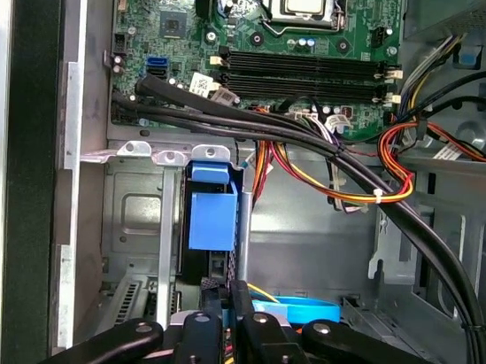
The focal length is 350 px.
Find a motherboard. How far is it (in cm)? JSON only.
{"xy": [249, 23], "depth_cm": 29.5}
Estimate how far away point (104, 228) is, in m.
0.308
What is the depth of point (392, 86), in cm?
28.6
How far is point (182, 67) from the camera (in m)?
0.294
